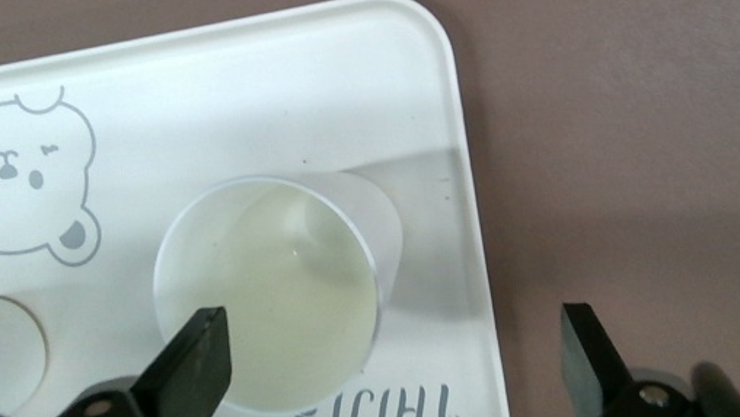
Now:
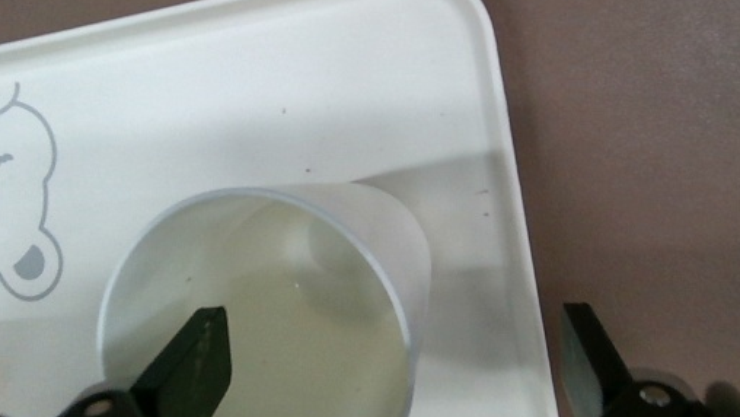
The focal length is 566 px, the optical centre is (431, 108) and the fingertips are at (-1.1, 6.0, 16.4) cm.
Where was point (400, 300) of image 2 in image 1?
[377, 267]
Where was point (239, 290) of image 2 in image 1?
[251, 255]
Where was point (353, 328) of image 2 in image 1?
[338, 287]
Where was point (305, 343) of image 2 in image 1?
[301, 296]
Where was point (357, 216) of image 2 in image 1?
[344, 199]
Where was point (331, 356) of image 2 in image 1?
[321, 307]
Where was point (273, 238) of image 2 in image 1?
[277, 214]
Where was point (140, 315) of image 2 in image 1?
[181, 273]
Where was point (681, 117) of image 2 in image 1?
[602, 122]
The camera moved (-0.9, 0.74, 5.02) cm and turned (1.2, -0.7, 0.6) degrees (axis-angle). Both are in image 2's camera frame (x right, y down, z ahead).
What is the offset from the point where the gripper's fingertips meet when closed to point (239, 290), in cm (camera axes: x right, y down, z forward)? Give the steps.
Same point in image 1: (251, 255)
Lens distortion: small
With the camera's turn undone = (251, 255) rotated by (-1.2, 0.7, -0.6) degrees = (259, 269)
Shift in y = 269 - 290 = -21 px
Pixels from centre = 269 - 108 = 161 px
Depth = (focal length · move down - pixels from centre · move ahead) / shift = (566 · 0.74 - 161 · 5.02) / (-21) = (418.84 - 808.22) / (-21) = -389.38 / (-21) = 18.5 cm
Right of the camera = (x - centre x) · depth / focal length = (239 - 431) · 18.5 / 566 = -6.3 cm
Down from the camera = (y - centre y) · depth / focal length = (290 - 108) · 18.5 / 566 = 5.9 cm
Offset = (right, down, depth) - fingertips = (-6.3, 5.9, 18.5) - (-1.1, 6.0, 16.4) = (-5.2, -0.1, 2.1) cm
Between the fingers? no
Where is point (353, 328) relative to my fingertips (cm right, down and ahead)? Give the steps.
Same point in image 1: (338, 287)
Lens distortion: small
With the camera's turn undone = (338, 287) rotated by (-1.2, 0.7, -0.6) degrees = (346, 301)
Shift in y = 301 - 328 = -27 px
Pixels from centre = 301 - 108 = 193 px
Depth = (focal length · move down - pixels from centre · move ahead) / shift = (566 · 0.74 - 193 · 5.02) / (-27) = (418.84 - 968.86) / (-27) = -550.02 / (-27) = 20.4 cm
Right of the camera = (x - centre x) · depth / focal length = (353 - 431) · 20.4 / 566 = -2.8 cm
Down from the camera = (y - centre y) · depth / focal length = (328 - 108) · 20.4 / 566 = 7.9 cm
Offset = (right, down, depth) - fingertips = (-2.8, 7.9, 20.4) - (-1.1, 6.0, 16.4) = (-1.7, 1.9, 4.0) cm
Between the fingers? no
